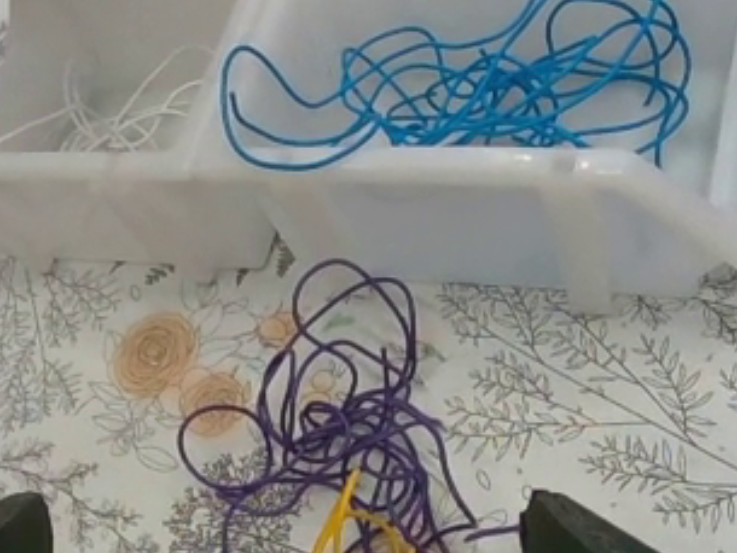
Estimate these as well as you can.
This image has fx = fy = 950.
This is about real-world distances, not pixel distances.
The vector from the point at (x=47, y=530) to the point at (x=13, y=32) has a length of 37 centimetres.
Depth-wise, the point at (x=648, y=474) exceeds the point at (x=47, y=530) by 15 centimetres.
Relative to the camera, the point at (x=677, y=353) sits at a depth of 31 centimetres.
